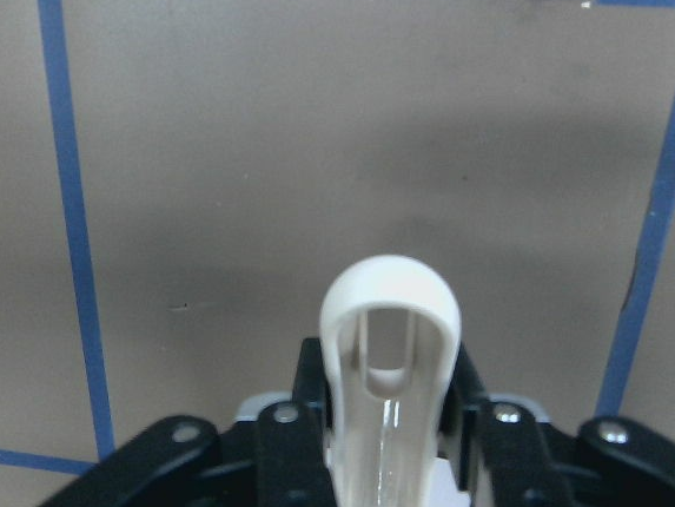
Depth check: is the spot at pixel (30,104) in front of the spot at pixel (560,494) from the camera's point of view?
nope
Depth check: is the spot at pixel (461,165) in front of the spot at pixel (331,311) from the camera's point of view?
nope
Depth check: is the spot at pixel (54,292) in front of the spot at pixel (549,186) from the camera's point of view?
nope
